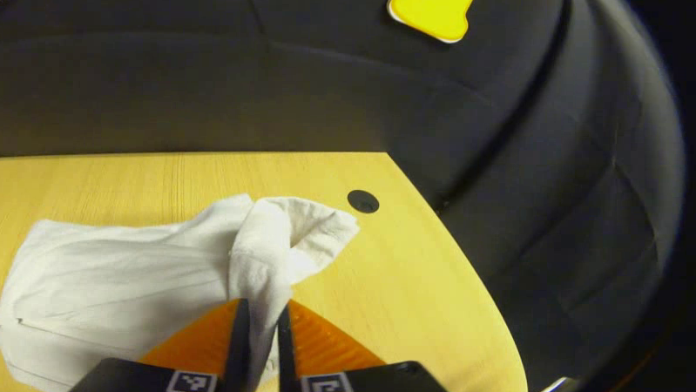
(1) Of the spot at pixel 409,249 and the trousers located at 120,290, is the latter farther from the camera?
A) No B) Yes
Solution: A) No
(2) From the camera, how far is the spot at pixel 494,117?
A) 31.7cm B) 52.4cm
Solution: B) 52.4cm
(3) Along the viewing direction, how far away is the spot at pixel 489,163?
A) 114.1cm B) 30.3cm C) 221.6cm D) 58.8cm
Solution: D) 58.8cm
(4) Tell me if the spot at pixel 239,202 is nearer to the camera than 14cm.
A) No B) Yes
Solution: A) No
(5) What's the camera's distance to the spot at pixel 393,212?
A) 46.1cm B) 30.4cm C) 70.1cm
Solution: A) 46.1cm
